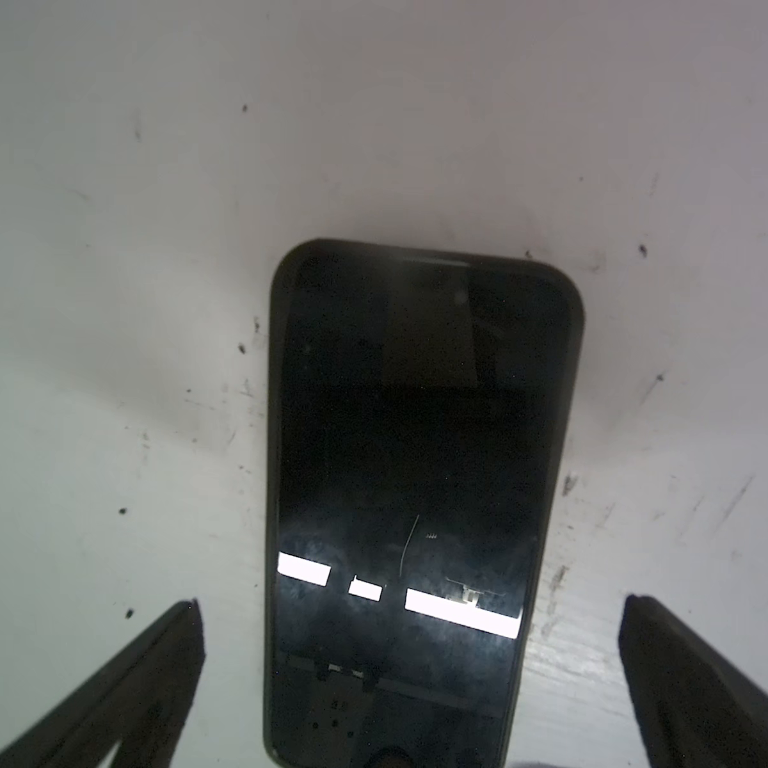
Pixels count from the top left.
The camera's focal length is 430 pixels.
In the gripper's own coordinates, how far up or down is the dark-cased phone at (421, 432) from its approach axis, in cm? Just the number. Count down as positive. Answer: -3
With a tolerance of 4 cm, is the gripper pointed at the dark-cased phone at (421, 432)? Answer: Yes.
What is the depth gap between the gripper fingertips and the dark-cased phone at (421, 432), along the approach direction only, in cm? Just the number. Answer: 3
